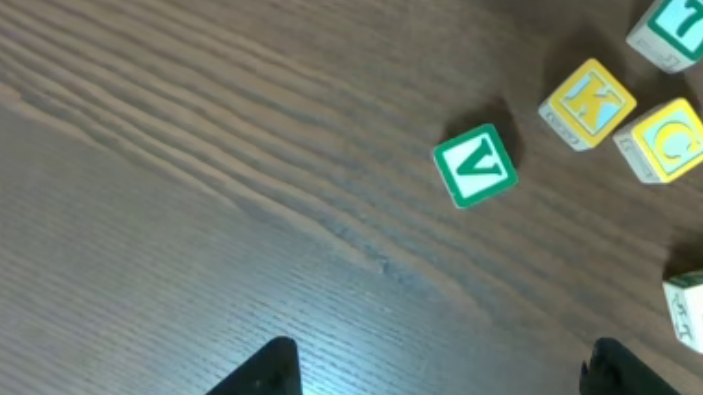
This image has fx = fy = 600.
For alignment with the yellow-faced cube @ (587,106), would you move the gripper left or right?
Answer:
Right
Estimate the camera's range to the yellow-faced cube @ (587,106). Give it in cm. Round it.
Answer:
27 cm
